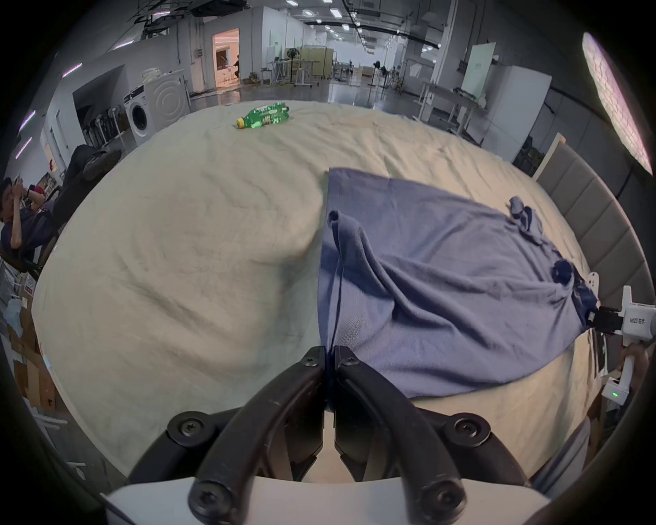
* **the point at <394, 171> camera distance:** 13.1 inches.
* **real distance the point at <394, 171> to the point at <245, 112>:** 24.1 inches.
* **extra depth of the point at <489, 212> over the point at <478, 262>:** 2.9 inches.
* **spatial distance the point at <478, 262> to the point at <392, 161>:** 10.3 inches.
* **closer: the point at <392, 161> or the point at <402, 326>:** The point at <402, 326>.
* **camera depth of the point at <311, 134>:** 16.0 inches.
